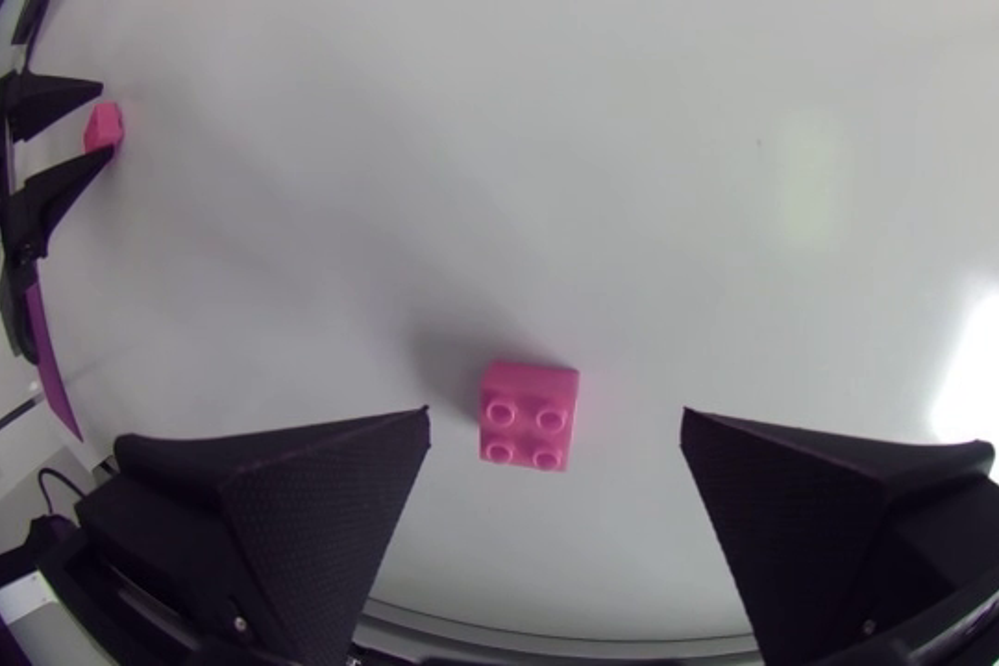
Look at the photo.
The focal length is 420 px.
Operator: How wide should I open the fingers to get around the pink duplo brick at pixel (530, 391) (m)?
Robot: 0.029 meters
Operator: Find the depth of the pink duplo brick at pixel (530, 391).
A: 0.073 meters
B: 0.248 meters
C: 0.135 meters
D: 0.457 meters
Robot: C: 0.135 meters
